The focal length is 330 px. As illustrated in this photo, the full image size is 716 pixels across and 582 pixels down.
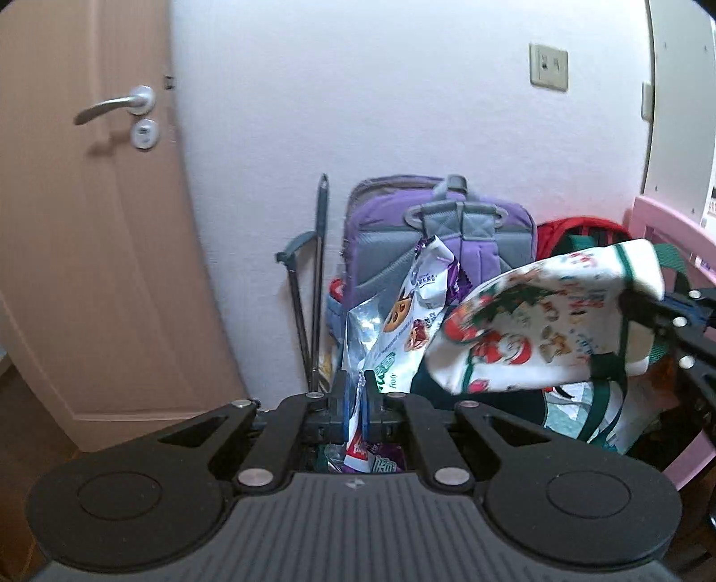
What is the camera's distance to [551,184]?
55.4 cm

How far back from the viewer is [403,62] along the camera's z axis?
0.466 m

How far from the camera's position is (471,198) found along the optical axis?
426 mm

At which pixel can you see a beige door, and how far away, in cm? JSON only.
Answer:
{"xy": [90, 224], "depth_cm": 50.3}

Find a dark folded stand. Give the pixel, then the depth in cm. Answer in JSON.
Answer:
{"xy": [317, 278], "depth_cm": 66.2}

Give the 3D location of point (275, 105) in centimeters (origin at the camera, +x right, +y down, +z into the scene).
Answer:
(-13.9, -34.5, 52.2)

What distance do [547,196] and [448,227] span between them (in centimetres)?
30.8

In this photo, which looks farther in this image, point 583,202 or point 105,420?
point 105,420

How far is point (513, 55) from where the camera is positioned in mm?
429

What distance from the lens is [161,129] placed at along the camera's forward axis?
0.452m

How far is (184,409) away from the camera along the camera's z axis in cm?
81.5

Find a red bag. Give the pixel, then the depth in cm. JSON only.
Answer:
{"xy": [577, 228], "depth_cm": 53.5}

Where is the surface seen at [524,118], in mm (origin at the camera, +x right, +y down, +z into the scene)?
(315, -329, 494)

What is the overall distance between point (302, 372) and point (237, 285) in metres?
0.300

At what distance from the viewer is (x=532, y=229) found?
1.489 feet

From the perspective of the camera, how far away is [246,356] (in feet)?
2.828

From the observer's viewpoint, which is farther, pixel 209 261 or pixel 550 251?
pixel 209 261

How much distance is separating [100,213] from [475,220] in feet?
2.185

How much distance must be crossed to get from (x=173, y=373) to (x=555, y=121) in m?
1.014

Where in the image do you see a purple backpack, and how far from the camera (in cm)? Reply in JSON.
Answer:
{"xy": [439, 224], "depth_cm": 44.1}

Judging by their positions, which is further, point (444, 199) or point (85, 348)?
point (85, 348)
